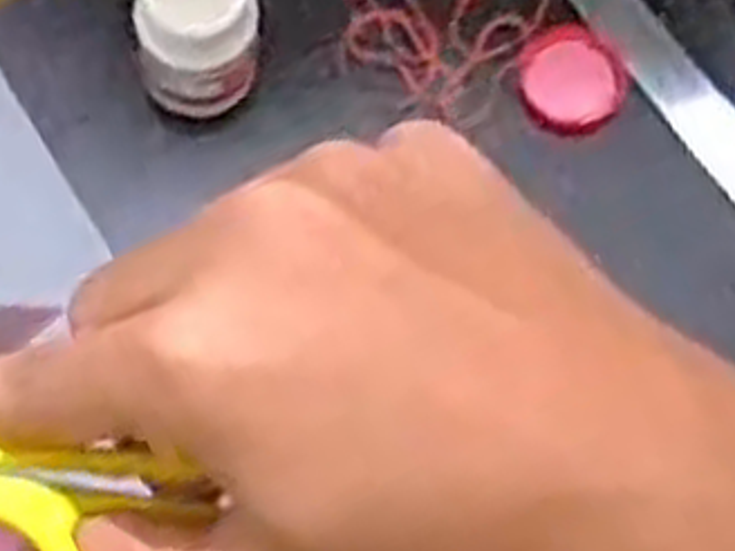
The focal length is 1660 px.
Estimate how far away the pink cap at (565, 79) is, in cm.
85.1
